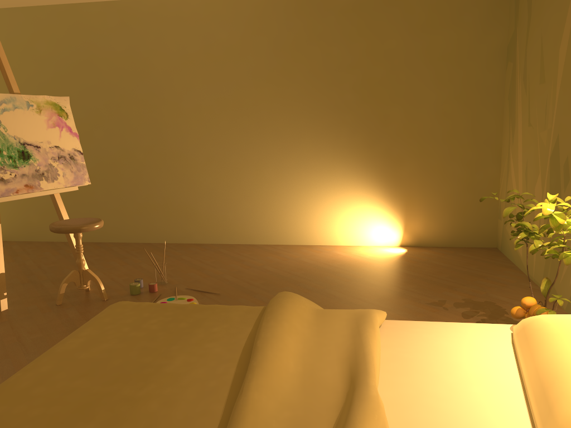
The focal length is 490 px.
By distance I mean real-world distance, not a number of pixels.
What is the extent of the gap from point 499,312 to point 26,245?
180 inches

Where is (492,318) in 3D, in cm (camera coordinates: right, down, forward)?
(124, 63, 296)

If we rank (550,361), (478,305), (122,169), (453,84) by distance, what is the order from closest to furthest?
(550,361)
(478,305)
(453,84)
(122,169)

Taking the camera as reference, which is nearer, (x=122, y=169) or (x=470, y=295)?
(x=470, y=295)

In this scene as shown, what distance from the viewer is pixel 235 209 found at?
4.95m

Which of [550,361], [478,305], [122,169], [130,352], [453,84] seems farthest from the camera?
[122,169]

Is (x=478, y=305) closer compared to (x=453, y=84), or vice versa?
(x=478, y=305)

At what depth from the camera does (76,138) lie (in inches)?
156

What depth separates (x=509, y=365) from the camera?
5.25 ft

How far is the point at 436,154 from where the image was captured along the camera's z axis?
4562 millimetres

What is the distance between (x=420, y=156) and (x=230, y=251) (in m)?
1.99

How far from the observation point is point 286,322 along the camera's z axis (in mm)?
1748

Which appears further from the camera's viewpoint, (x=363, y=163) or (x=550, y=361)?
(x=363, y=163)

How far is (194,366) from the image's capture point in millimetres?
1555

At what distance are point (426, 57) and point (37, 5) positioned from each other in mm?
3793

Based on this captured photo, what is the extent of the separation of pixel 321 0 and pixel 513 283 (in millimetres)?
2917

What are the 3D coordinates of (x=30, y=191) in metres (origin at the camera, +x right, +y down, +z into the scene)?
(-1.81, -0.16, 3.52)

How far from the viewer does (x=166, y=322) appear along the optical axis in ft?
6.31

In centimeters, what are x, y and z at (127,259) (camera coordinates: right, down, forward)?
(-145, 42, 453)

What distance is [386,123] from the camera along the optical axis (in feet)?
15.0

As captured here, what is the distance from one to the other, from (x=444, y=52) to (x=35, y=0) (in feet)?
12.6

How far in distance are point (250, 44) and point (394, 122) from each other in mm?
1538

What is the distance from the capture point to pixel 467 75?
4.41 m
